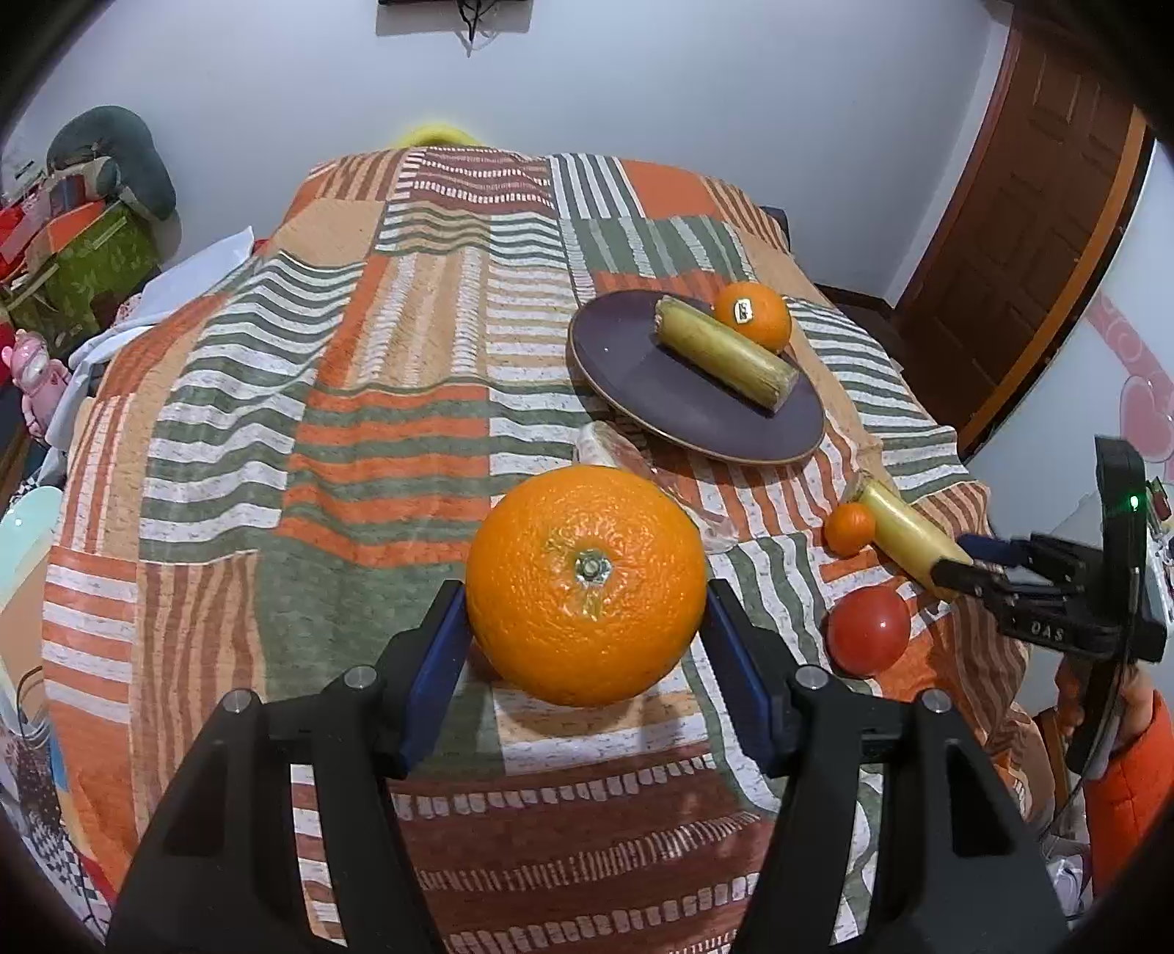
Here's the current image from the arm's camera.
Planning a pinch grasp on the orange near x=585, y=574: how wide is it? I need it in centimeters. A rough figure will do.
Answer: Probably around 6 cm.
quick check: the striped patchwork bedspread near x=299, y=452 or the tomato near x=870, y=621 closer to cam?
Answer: The tomato, it seems.
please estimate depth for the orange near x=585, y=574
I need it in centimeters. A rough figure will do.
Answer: Approximately 10 cm.
